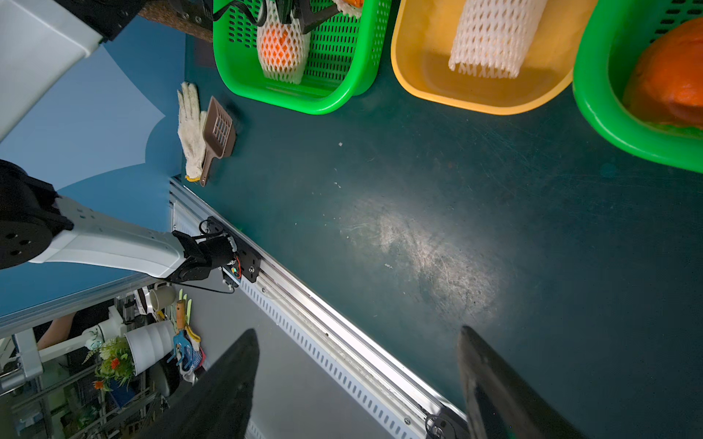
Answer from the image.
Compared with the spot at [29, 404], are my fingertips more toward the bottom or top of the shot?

top

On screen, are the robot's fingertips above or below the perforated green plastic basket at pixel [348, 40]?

below

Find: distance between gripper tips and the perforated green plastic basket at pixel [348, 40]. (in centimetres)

37.5

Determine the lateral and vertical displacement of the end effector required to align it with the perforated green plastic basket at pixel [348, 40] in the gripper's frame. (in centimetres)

left by 0.9 and up by 12.9

